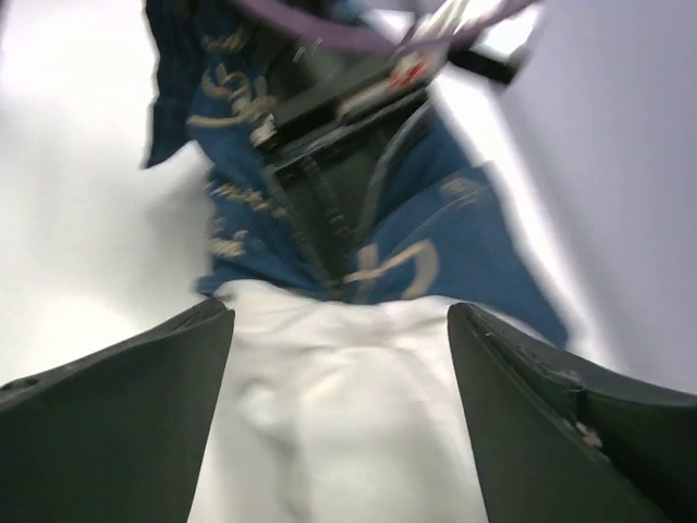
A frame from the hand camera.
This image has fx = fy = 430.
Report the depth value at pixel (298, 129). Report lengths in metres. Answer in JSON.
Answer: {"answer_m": 0.221}
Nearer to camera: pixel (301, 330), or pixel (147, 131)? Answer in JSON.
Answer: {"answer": "pixel (301, 330)"}
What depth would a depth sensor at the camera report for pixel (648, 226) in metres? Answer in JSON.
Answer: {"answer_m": 0.485}
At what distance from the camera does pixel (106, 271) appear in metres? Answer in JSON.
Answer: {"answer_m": 0.434}
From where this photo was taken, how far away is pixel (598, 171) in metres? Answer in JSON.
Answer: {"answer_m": 0.543}
